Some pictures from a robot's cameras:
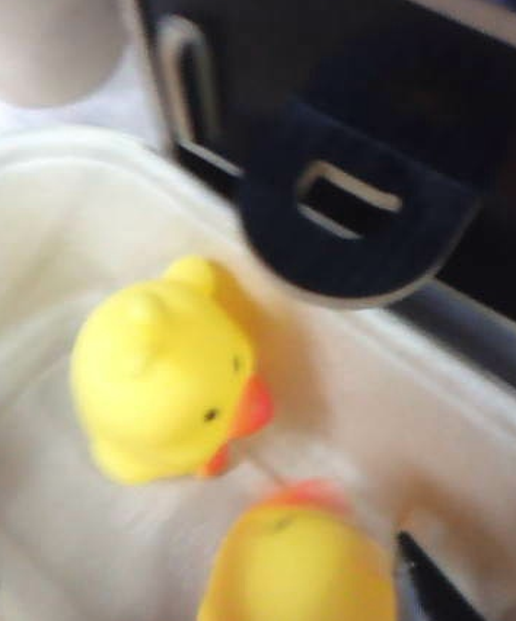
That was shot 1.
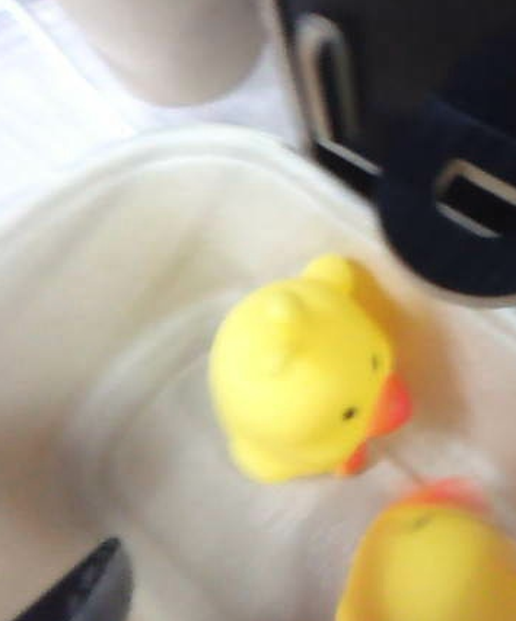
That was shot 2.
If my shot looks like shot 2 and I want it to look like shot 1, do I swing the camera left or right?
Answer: right
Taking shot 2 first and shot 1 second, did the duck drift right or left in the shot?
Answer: left
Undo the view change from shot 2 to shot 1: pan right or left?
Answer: left
